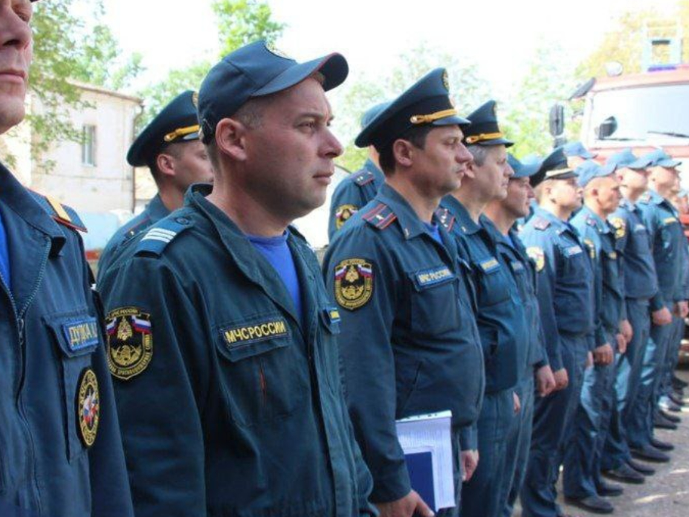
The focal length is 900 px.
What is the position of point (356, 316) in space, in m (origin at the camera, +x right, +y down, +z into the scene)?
(0.04, 0.19, 3.01)

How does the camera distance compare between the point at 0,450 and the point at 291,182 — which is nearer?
the point at 0,450

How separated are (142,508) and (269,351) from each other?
461 mm

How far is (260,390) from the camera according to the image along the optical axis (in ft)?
6.87

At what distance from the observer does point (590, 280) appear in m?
5.75

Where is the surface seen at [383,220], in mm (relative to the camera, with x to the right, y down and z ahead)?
(139, -138, 3254)

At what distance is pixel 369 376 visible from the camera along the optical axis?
2942 mm

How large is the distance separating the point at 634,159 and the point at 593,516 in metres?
3.47

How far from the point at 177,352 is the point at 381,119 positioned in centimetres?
187

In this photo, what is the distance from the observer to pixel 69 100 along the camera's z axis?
16676 mm

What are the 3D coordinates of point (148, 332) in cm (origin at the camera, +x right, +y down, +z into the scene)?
(-44, 17, 200)

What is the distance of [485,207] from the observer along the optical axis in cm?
491

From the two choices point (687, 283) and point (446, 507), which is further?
point (687, 283)

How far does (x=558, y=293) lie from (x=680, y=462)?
2391 mm

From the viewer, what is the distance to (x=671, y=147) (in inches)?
380

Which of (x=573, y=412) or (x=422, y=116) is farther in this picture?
(x=573, y=412)

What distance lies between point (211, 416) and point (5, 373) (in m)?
0.75

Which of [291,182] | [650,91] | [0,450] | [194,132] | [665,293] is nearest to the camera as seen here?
[0,450]

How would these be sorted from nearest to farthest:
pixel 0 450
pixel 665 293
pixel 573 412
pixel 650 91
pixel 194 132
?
1. pixel 0 450
2. pixel 194 132
3. pixel 573 412
4. pixel 665 293
5. pixel 650 91

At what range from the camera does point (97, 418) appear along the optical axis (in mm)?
1629

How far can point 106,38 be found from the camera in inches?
666

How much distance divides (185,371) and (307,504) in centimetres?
43

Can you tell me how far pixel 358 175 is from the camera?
17.9ft
